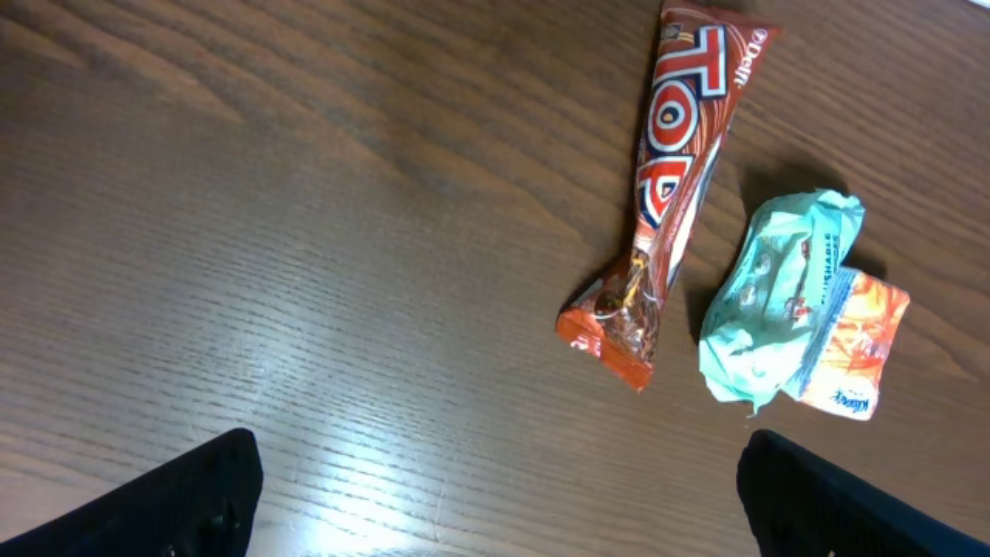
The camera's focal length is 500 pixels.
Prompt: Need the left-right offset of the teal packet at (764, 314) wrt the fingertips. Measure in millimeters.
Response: right: 131

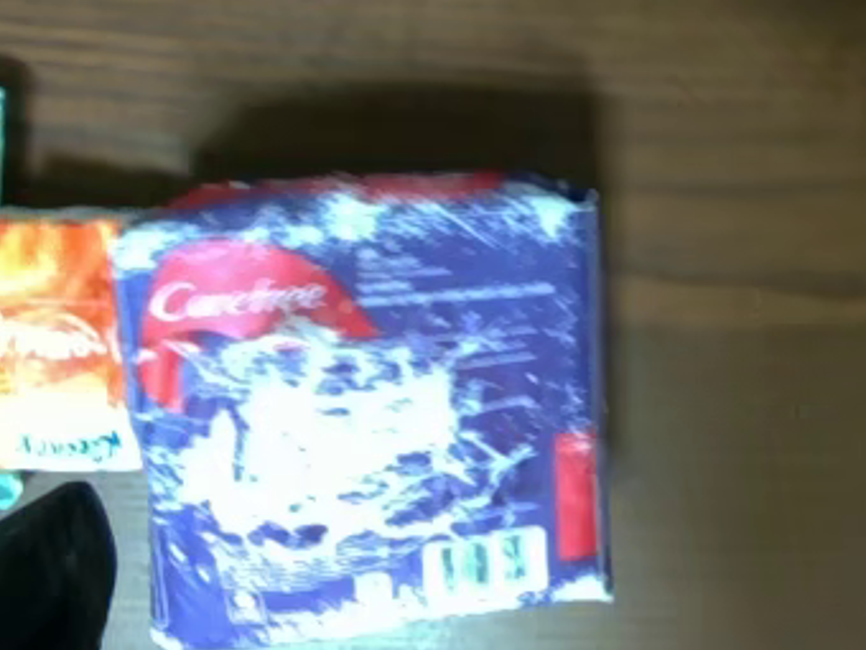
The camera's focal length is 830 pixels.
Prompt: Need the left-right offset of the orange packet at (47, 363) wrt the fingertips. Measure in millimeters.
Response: left: 127

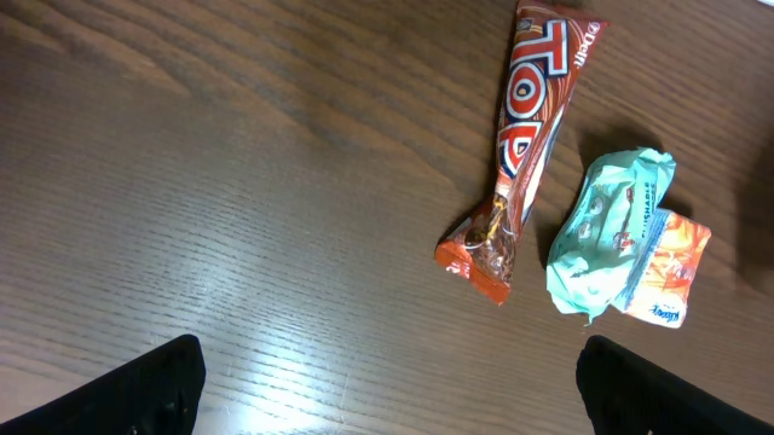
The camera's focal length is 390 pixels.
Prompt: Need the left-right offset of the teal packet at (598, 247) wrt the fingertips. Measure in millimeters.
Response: right: 130

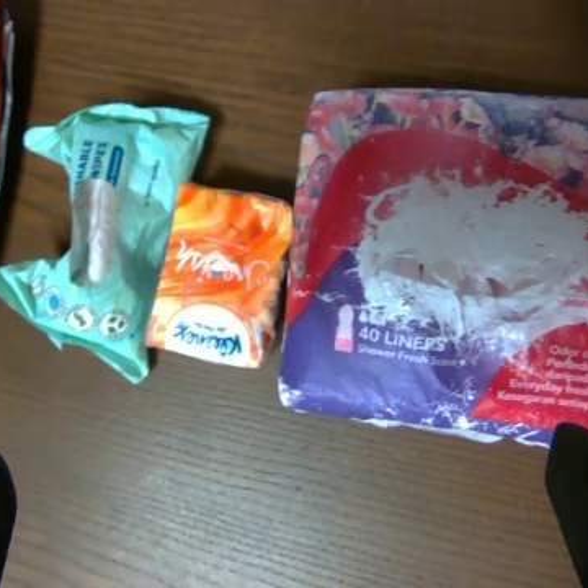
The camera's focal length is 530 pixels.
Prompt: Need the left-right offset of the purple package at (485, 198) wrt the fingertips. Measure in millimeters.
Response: right: 75

